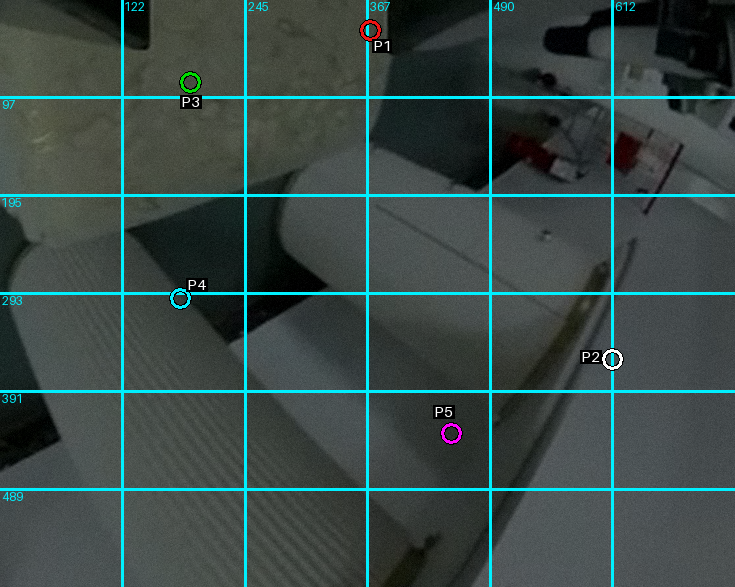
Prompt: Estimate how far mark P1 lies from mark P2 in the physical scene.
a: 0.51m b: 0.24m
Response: a

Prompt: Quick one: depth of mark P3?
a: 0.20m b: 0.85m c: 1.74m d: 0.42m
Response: a

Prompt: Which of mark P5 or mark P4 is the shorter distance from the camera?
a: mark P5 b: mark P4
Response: b

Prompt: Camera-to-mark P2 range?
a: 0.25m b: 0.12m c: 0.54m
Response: c

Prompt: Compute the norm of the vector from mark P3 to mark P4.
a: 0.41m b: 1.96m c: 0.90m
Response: a

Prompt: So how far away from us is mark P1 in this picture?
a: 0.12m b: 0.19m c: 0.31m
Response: c

